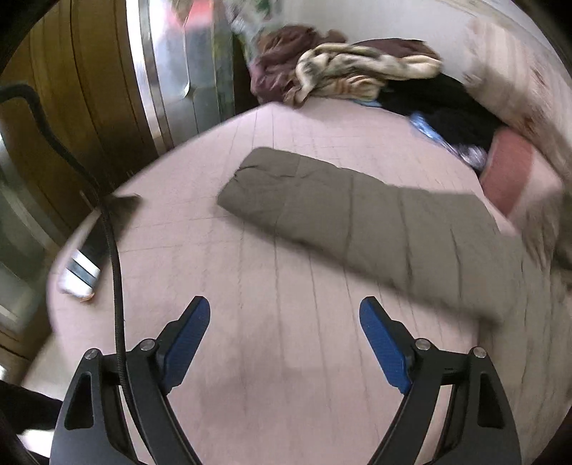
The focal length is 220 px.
How far off is the point at (385,193) from whoever took this picture?
263 millimetres
For this image, is the point at (310,396) less than 280 millimetres away from the camera? Answer yes or no.
yes
Where along the depth axis is the point at (189,241), counting from the camera?
224 millimetres
Measured from the camera, is the point at (445,323) farther than the point at (230,416)? Answer yes or no.
yes
Could you work out the distance between the point at (252,141) and the point at (391,368)?
364 millimetres
camera to the point at (391,368) distance pls
70 millimetres
